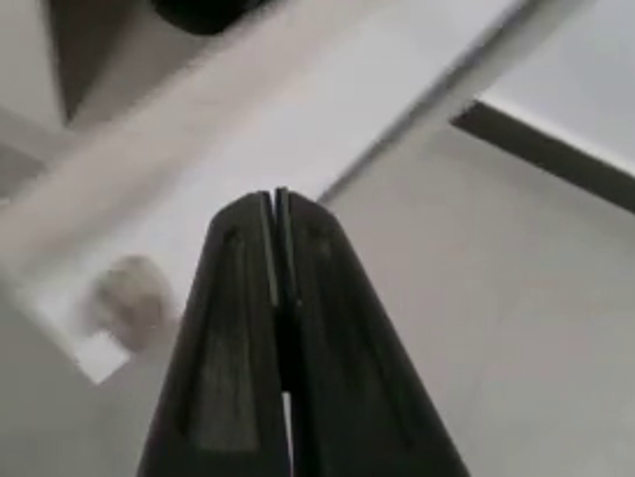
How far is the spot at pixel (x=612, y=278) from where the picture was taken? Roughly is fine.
0.97 m
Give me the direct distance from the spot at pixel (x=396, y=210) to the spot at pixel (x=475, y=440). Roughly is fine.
0.28 m
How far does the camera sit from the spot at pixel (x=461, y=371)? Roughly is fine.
0.91 m
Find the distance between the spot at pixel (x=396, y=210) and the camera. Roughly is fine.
0.93 m
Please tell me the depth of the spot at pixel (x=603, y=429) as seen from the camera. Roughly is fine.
0.94 m
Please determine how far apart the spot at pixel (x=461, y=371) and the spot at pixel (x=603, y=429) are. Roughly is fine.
0.18 m
